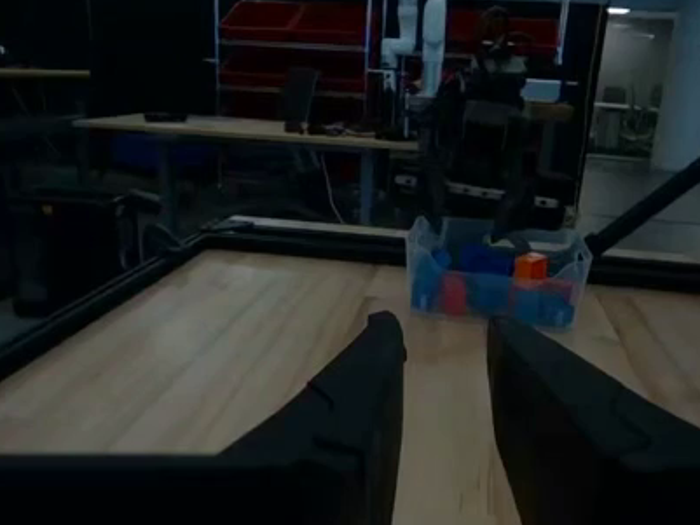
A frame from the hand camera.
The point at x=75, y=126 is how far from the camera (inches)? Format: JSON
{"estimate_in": 121.4}
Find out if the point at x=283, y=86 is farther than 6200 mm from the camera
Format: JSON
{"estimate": false}
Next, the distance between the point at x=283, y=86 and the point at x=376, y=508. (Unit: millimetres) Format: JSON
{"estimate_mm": 3698}
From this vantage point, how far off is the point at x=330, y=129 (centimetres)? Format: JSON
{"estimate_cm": 316.9}
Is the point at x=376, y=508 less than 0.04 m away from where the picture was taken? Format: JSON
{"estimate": false}
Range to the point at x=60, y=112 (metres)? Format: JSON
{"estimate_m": 3.641}
